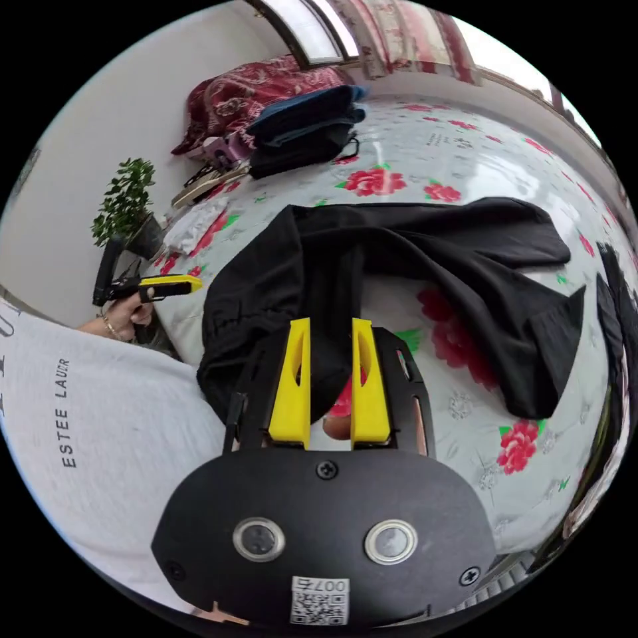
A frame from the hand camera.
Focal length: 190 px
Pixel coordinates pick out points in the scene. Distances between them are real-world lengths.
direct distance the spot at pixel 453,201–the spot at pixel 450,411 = 37 cm.
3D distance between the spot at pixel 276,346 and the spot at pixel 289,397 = 3 cm.
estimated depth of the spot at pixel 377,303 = 24 cm.
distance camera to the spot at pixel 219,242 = 43 cm.
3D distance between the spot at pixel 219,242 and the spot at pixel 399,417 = 54 cm.
